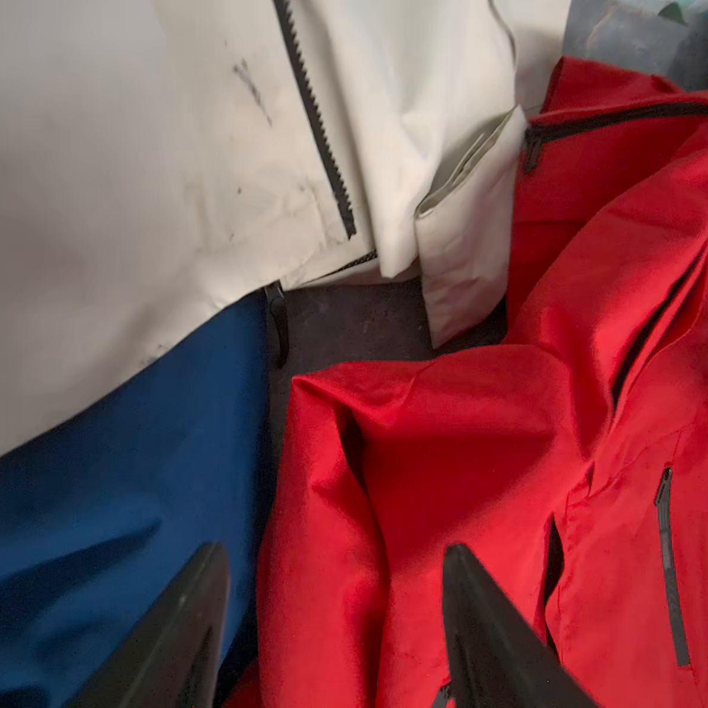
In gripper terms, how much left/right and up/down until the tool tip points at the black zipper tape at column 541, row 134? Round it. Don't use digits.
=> Thirteen centimetres to the right; nine centimetres up.
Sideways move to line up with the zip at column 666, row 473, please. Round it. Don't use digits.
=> Thirty centimetres to the right.
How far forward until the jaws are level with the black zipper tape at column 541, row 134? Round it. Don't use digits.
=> Twenty-two centimetres.
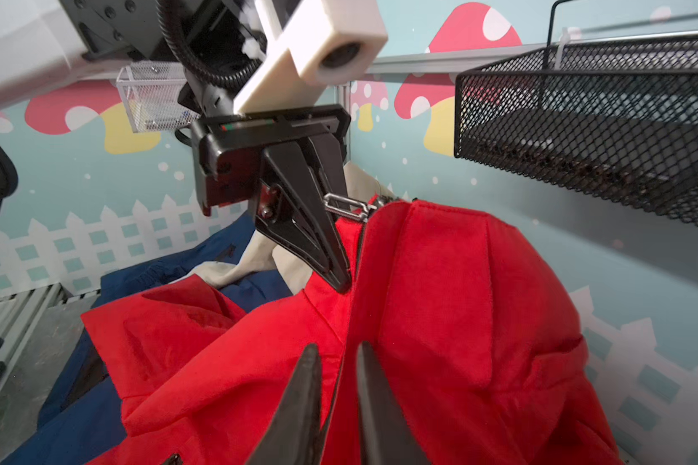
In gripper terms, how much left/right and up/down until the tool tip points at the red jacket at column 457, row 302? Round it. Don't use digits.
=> Five centimetres to the right; one centimetre up.
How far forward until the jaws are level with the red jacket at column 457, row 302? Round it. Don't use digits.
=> Two centimetres.
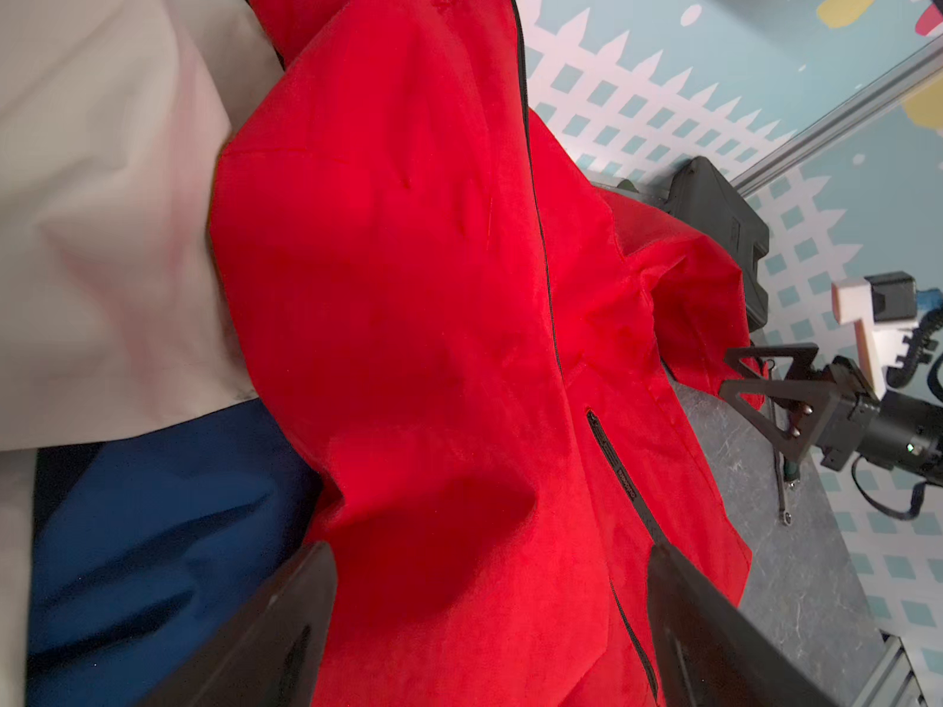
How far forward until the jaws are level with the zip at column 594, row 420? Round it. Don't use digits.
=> Twenty-eight centimetres.
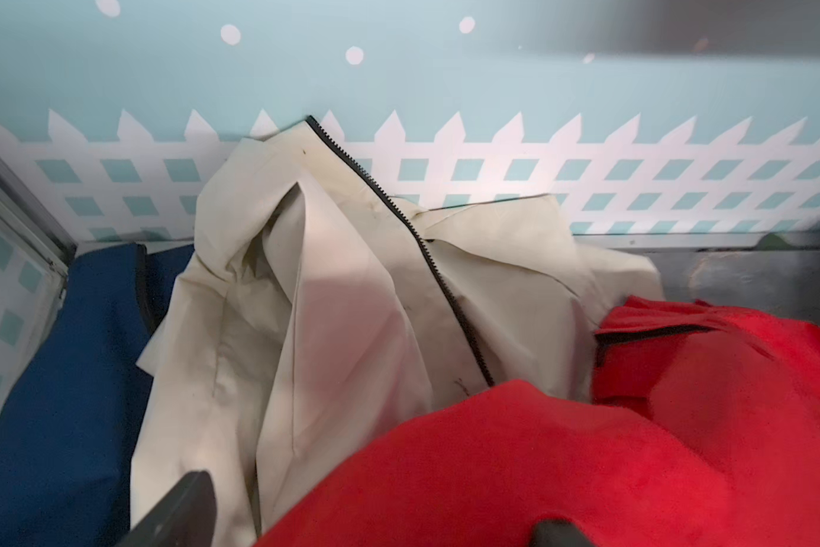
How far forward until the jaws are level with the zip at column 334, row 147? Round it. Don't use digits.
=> Twenty-nine centimetres.
